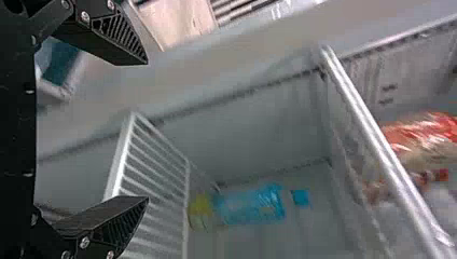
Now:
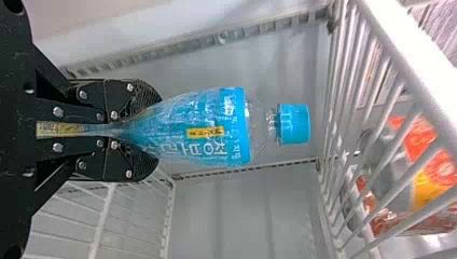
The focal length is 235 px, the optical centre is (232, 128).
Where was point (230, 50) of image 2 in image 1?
[262, 94]
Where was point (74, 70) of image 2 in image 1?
[163, 117]
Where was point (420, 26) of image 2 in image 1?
[380, 67]
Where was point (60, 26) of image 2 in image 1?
[161, 94]
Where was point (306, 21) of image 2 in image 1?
[309, 74]
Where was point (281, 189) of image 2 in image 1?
[304, 184]
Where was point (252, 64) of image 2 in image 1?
[276, 100]
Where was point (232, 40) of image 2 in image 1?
[263, 89]
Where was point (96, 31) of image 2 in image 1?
[181, 94]
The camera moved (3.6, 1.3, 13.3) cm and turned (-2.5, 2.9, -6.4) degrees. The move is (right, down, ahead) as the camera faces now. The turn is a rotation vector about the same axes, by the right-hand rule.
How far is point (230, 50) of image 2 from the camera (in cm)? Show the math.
In image 1: (262, 94)
Lens distortion: small
Without the rotation = (262, 94) rotated by (2.5, -2.9, 6.4) degrees = (254, 87)
Shift in y = 87 - 50 = 37 px
Pixels from centre = 87 - 128 = -41 px
Depth = (focal length * move down - pixels from centre * move ahead) / shift = (235 * 1.3 - (-41) * 13.3) / 37 = (305.5 - (-545.3)) / 37 = 850.8 / 37 = 23.0 cm
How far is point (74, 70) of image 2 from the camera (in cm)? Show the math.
In image 1: (163, 117)
Lens distortion: small
Without the rotation = (163, 117) rotated by (2.5, -2.9, 6.4) degrees = (152, 98)
Shift in x = 152 - 74 = 78 px
Pixels from centre = 152 - 232 = -80 px
Depth = (focal length * move right - pixels from centre * move ahead) / shift = (235 * 3.6 - (-80) * 13.3) / 78 = (846 - (-1064)) / 78 = 1910 / 78 = 24.5 cm
